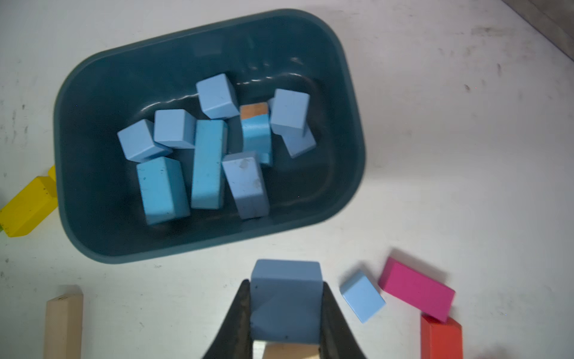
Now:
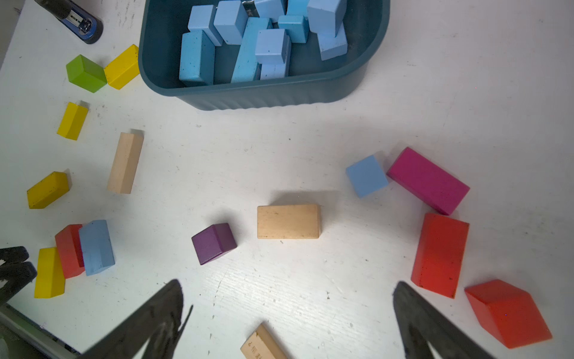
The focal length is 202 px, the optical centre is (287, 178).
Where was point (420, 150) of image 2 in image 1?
[403, 254]
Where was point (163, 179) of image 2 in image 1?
[126, 344]
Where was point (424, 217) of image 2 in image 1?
[420, 319]
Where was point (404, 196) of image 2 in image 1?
[398, 302]
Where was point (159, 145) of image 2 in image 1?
[109, 301]
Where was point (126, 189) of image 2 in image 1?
out of view
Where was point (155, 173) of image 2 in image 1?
[111, 338]
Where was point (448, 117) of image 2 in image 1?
[420, 215]
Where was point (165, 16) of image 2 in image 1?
[83, 158]
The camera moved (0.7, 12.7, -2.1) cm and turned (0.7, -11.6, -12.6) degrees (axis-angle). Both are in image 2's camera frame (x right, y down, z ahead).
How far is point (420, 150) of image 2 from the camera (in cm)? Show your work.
Same point in image 1: (403, 254)
Lens distortion: small
Corrected for the turn = (403, 254) rotated by (-0.7, 11.6, 12.6) degrees = (442, 300)
Parallax in y = 300 - 150 = 150 px
Pixels from centre = 300 - 178 = 122 px
Depth = (focal length * move down - pixels from centre * move ahead) / parallax = (202 * 12.7 - 122 * (-2.1)) / 150 = (2565.4 - (-256.2)) / 150 = 2821.6 / 150 = 18.8 cm
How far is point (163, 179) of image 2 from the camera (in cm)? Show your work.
Same point in image 1: (126, 344)
Lens distortion: small, but non-square pixels can throw off triangulation
Depth ~ 26.4 cm
